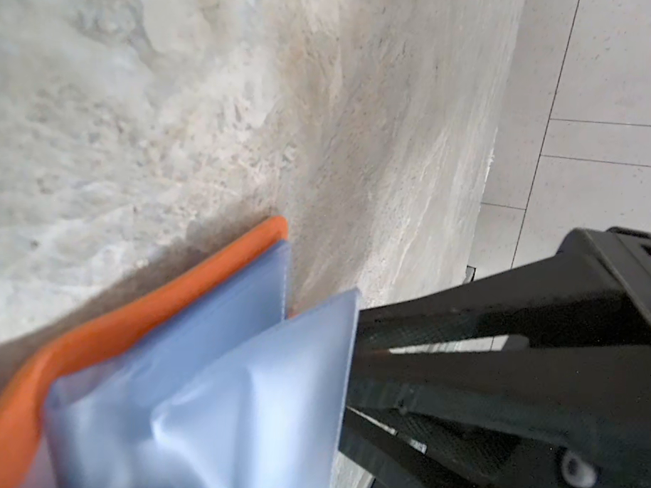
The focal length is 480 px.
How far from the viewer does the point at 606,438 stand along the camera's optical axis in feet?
0.32

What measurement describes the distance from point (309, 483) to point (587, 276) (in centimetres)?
8.2

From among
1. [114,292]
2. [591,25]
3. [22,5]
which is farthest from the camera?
[591,25]

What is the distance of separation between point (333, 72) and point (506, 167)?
0.55m

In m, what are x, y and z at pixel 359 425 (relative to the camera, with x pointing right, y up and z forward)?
(0.008, -0.044, 0.124)

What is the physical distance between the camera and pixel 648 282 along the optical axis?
130 millimetres

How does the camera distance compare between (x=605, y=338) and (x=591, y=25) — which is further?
(x=591, y=25)

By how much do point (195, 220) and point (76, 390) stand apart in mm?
37

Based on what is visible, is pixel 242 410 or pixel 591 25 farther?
pixel 591 25

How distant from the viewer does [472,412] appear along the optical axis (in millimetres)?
107

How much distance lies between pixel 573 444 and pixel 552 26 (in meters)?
0.58

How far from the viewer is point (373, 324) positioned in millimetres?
127

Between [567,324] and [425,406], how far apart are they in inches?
1.68

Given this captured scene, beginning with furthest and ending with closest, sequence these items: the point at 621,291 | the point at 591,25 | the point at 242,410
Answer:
the point at 591,25 → the point at 621,291 → the point at 242,410

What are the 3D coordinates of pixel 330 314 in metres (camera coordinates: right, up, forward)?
(0.000, -0.016, 0.114)

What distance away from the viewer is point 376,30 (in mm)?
159

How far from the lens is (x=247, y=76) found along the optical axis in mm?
96

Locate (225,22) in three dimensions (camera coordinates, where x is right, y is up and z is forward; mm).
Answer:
(-19, 37, 86)

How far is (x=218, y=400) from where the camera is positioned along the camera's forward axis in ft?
0.30

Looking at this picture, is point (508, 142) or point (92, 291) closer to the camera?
point (92, 291)

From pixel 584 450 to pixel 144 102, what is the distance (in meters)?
0.10

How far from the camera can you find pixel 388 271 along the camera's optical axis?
244 millimetres

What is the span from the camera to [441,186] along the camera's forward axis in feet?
1.08
